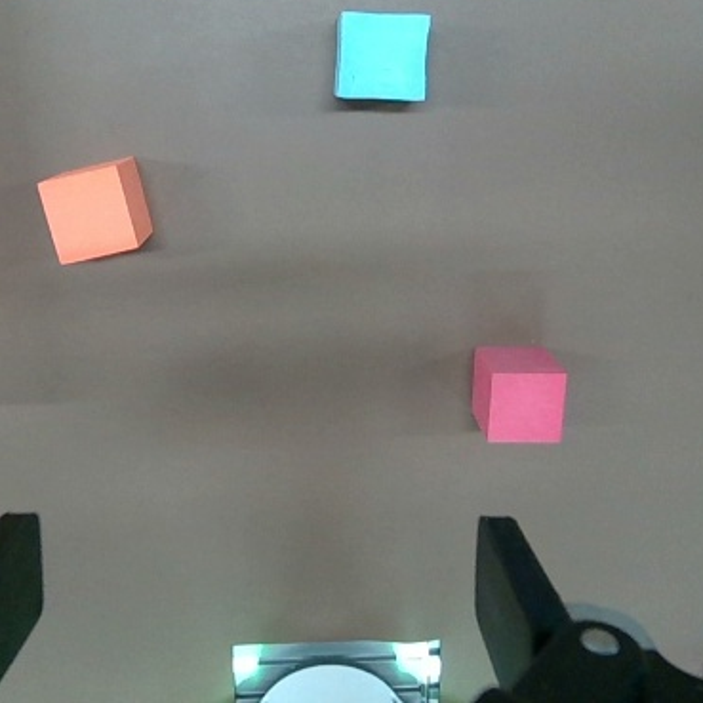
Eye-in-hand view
Query: Can you tell how far the orange foam cube is from the camera?
a. 12.9 cm
b. 53.5 cm
c. 26.3 cm
Result: b.
Query: For a 20 cm opening, is the orange foam cube narrow enough?
a. Yes
b. No
Result: a.
